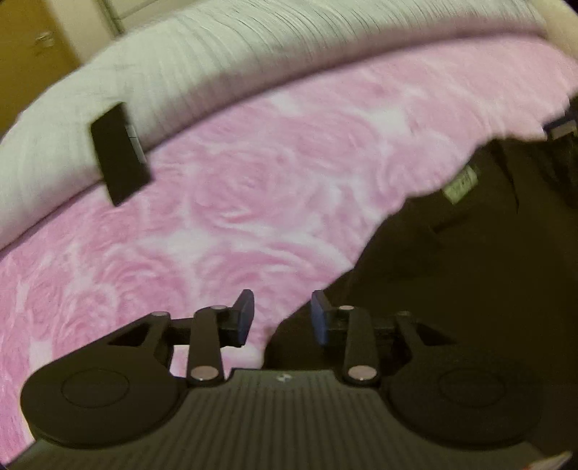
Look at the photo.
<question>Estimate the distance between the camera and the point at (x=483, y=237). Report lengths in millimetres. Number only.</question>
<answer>188</answer>
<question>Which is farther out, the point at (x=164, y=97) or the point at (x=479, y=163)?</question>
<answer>point at (x=164, y=97)</answer>
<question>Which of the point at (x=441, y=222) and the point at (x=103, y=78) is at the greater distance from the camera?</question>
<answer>point at (x=103, y=78)</answer>
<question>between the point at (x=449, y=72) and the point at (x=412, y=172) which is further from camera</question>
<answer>point at (x=449, y=72)</answer>
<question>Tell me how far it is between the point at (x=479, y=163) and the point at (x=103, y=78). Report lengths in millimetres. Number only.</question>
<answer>592</answer>
